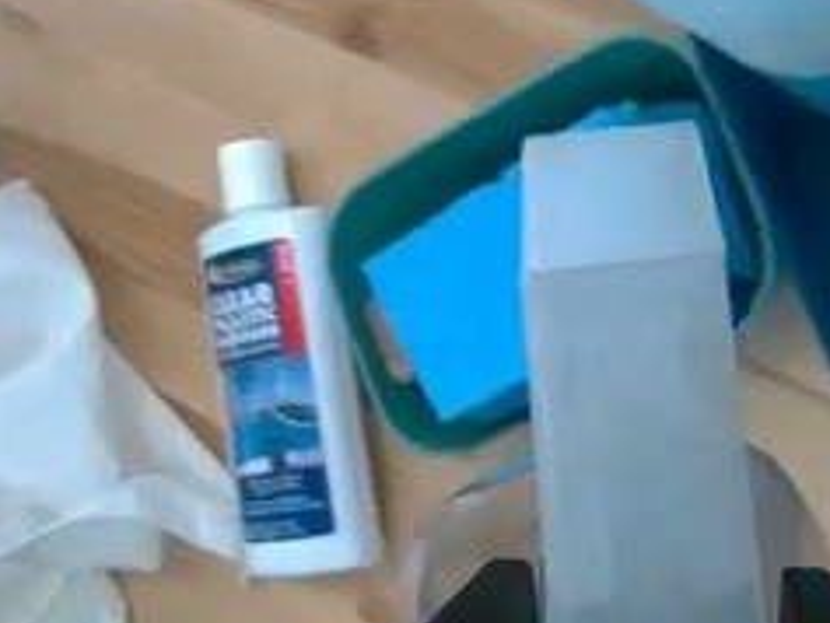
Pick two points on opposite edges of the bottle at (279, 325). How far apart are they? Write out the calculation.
Actual size ≈ 17.9 cm
Opposite edges: (254, 143), (315, 572)
Size in the image = √((315 − 254)² + (572 − 143)²) = 433 px
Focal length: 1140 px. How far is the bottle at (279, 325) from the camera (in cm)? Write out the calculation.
Distance from the camera = focal length × actual size / size in the image = 1140 × 17.9 / 433 = 47.1 cm
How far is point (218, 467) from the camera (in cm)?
51.9
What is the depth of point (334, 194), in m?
0.483
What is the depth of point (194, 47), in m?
0.506
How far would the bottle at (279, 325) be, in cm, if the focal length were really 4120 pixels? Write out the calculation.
Distance from the camera = focal length × actual size / size in the image = 4120 × 17.9 / 433 = 170.3 cm
